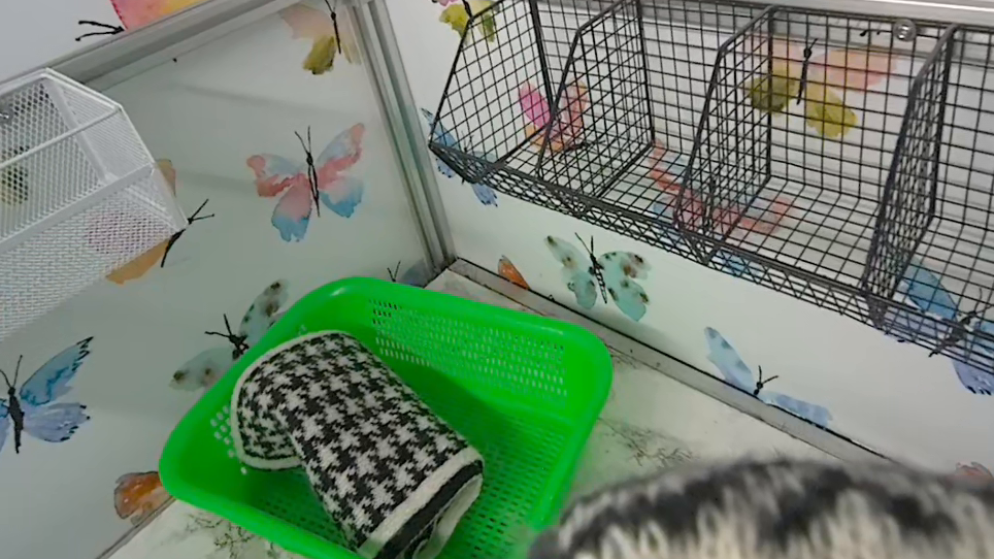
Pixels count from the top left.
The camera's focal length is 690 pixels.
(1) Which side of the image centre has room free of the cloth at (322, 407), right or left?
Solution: Right
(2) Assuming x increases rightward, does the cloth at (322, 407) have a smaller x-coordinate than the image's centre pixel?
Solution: Yes
